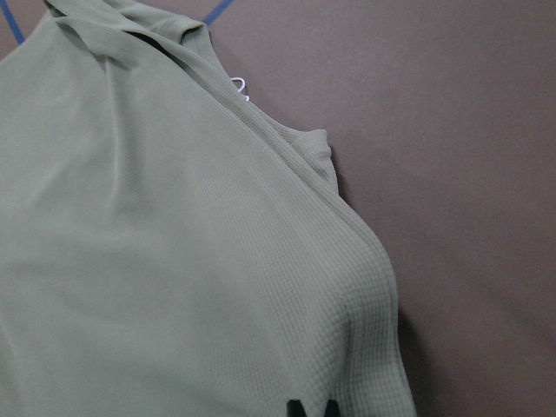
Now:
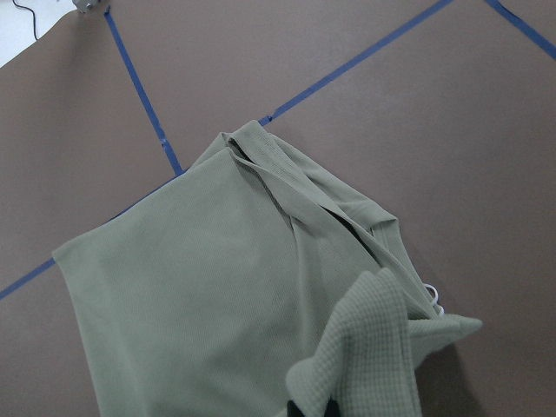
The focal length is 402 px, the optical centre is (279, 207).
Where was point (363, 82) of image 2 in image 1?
out of view
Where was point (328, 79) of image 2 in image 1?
out of view
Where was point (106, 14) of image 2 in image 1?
out of view
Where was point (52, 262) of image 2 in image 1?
out of view
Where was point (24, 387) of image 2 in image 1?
out of view
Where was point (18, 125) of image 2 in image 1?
out of view
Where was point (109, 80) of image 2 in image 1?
out of view
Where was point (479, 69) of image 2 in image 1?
out of view
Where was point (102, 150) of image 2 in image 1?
out of view
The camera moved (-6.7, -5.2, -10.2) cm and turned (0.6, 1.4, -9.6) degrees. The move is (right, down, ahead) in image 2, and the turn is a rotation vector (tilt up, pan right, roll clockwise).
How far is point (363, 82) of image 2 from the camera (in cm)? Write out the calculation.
In image 1: out of view, so can't triangulate
Depth by eye: about 43.7 cm
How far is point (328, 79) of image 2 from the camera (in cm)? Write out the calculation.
In image 1: out of view, so can't triangulate
Depth by eye: about 45.1 cm
